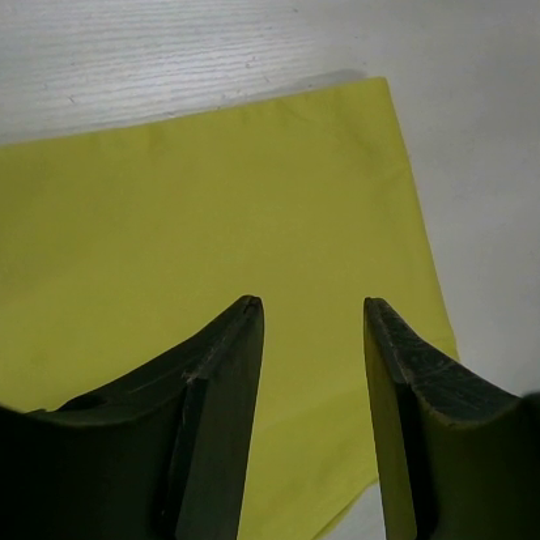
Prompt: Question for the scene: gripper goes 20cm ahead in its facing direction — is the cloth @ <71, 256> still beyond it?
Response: nope

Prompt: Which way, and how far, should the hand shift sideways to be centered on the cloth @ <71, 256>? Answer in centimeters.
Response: left 12.1

